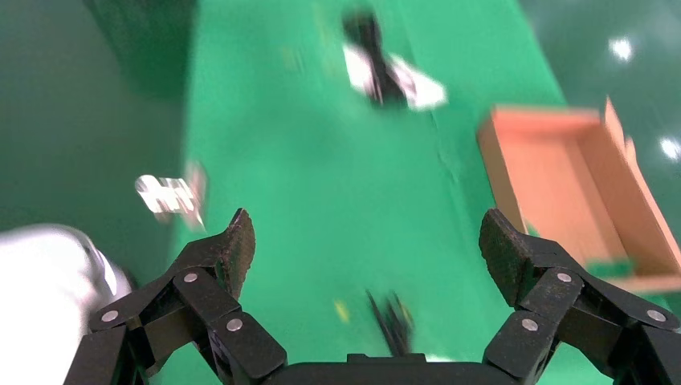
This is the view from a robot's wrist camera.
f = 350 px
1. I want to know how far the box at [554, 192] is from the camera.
From the lens, the box at [554, 192] is about 19.0 in away.
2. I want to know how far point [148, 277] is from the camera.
From the lens, point [148, 277] is about 13.7 in away.
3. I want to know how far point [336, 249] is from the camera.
From the lens, point [336, 249] is about 15.5 in away.
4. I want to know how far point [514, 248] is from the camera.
From the lens, point [514, 248] is about 4.7 in away.
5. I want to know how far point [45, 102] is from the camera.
From the lens, point [45, 102] is about 16.4 in away.
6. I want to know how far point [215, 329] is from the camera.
From the lens, point [215, 329] is about 3.1 in away.
